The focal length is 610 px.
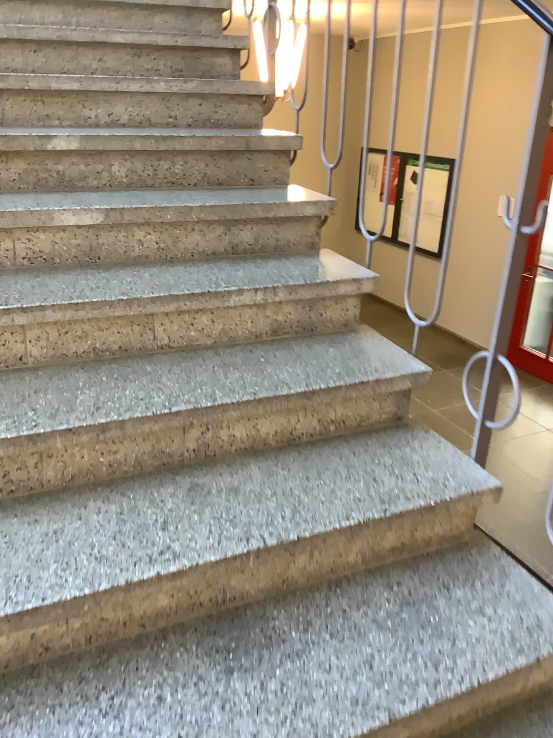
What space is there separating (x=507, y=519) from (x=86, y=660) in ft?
11.2

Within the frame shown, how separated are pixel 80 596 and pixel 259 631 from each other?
354 mm

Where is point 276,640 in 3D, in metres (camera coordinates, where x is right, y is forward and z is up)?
(0.00, 1.18, -0.53)

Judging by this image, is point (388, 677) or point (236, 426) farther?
point (236, 426)

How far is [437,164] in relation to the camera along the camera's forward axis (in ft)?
4.89

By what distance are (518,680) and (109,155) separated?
178 centimetres

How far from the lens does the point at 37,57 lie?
229 centimetres

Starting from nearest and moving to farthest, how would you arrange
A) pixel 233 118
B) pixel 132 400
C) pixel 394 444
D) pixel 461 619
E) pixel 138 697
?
pixel 138 697 < pixel 461 619 < pixel 132 400 < pixel 394 444 < pixel 233 118

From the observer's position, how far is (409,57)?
151 cm

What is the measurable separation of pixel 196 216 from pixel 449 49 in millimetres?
813

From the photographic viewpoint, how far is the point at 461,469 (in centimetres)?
143

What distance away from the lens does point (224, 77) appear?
7.68 feet

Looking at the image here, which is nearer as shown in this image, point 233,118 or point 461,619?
point 461,619

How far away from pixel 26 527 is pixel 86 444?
0.65 ft

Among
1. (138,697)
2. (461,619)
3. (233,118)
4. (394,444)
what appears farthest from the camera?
(233,118)

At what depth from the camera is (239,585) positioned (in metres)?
1.23

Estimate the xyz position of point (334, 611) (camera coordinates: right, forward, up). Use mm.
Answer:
(120, 1251, -509)

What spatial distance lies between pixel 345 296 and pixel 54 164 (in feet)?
3.29

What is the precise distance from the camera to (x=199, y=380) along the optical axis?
1.47 meters

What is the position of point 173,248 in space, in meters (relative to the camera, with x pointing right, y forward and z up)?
(-0.30, 1.82, 0.33)

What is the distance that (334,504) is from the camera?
4.28ft

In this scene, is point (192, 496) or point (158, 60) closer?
point (192, 496)

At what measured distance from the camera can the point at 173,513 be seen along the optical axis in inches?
49.7
